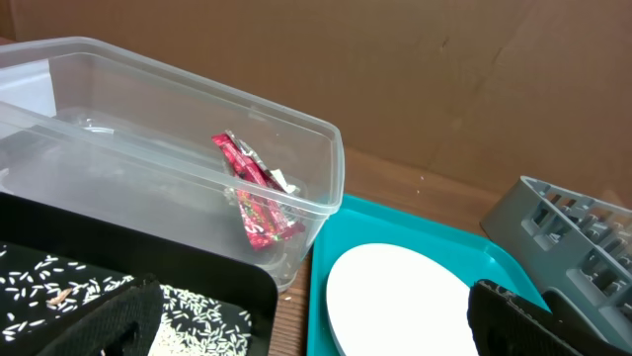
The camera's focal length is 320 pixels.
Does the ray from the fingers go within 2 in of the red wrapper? no
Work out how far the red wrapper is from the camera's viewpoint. 9.9 in
